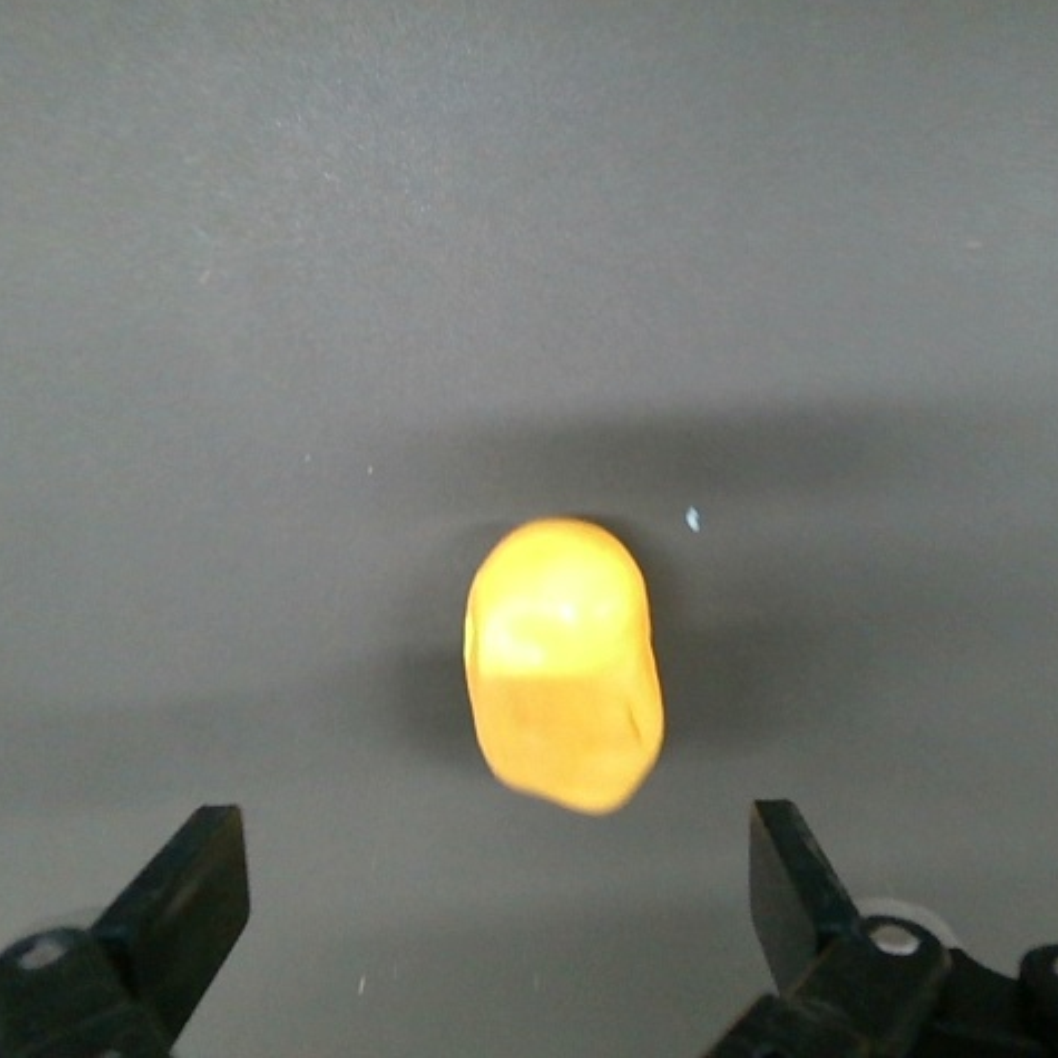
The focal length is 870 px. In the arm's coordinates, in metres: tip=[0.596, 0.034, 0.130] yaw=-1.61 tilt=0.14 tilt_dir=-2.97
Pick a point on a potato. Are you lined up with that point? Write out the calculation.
Potato: pixel (566, 664)
Going straight down, the gripper lands at: (509, 678)
Error right in the image ~ 0.017 m
Error up in the image ~ 0.005 m
Image right, in the arm's axes = (cos(yaw), sin(yaw)) = (cos(-1.61), sin(-1.61)) = (-0.039, -0.999)
Image up, in the arm's axes = (-sin(yaw), cos(yaw)) = (0.999, -0.039)
Move = error right * image right + error up * image up = 0.017 * (-0.039, -0.999) + 0.005 * (0.999, -0.039) = (0.004, -0.017) m
Goal = tip + move = (0.596, 0.034) + (0.004, -0.017) = (0.600, 0.017) m
Length of the move = sqrt(0.004**2 + (-0.017)**2) = 0.017 m
Lined up (within 0.02 m)? 0.017 < 0.02, so yes
